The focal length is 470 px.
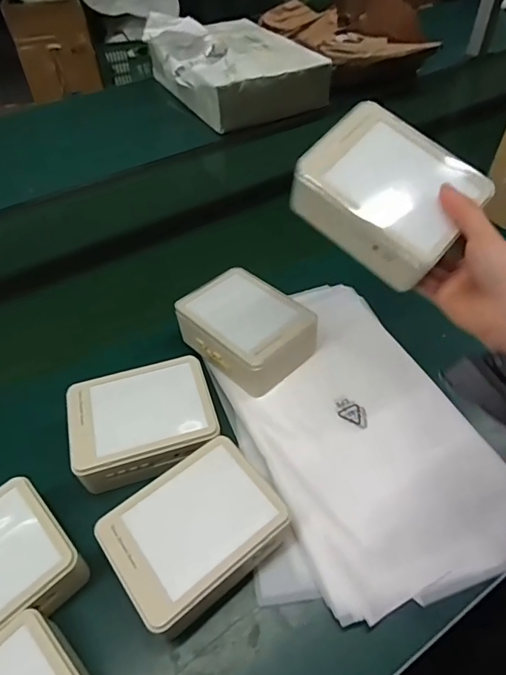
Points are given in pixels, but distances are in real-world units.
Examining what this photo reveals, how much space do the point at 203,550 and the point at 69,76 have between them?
2.371 metres

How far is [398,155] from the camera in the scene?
0.395 metres

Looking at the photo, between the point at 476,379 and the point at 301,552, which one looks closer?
the point at 476,379

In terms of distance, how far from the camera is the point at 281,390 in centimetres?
51.9

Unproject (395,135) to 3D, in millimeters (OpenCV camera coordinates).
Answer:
(124, -175, 402)

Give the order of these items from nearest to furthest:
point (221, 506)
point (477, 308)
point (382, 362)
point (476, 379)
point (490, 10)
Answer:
point (476, 379), point (477, 308), point (221, 506), point (382, 362), point (490, 10)

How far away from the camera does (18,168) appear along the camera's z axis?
4.865ft

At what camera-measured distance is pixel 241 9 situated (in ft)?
7.824

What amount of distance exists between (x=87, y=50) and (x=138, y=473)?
229.9 cm

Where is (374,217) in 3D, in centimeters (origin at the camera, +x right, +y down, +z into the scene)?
(9.8, -9.7, 37.6)

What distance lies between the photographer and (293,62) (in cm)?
95.2

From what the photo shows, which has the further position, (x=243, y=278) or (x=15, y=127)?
(x=15, y=127)

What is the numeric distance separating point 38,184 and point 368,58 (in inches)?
42.50

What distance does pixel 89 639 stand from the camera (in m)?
0.387

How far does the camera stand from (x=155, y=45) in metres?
1.057

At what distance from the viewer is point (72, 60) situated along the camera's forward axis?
211.4 centimetres

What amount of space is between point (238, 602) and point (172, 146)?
4.981ft

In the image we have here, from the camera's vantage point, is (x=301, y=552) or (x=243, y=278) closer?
(x=301, y=552)

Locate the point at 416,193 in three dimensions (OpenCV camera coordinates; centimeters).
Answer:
(13.6, -12.0, 38.5)

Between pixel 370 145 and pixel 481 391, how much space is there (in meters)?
0.222

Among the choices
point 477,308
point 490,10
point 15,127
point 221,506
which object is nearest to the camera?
point 477,308

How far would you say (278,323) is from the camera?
0.517 metres

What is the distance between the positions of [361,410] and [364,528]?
0.122 metres
